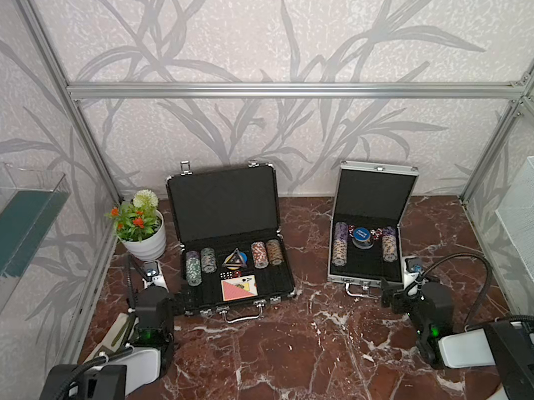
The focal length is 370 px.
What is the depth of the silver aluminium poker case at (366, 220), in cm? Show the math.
Actual span ≈ 21.2 cm
Endpoints: (331, 215), (400, 225)
Span in the image = √((400 - 331)² + (225 - 215)²) = 70 px
Distance from the camera = focal length · actual span / span in the image = 370 · 21.2 / 70 = 112.1 cm
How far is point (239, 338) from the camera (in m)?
0.921
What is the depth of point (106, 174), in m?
1.154
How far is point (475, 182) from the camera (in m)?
1.195
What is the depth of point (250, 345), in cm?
91.0
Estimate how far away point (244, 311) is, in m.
0.970
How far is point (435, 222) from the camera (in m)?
1.168
